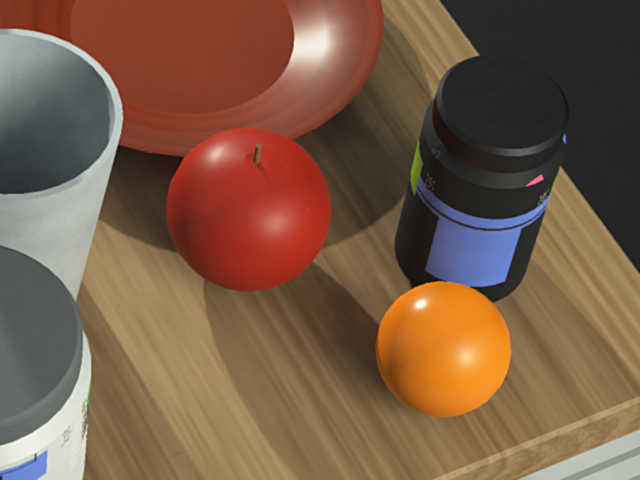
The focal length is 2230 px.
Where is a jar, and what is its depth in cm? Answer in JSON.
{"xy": [482, 175], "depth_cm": 91.6}
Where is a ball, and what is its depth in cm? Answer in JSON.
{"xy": [443, 349], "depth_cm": 90.9}
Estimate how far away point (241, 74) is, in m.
1.051
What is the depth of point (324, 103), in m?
1.027
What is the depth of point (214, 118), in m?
1.029
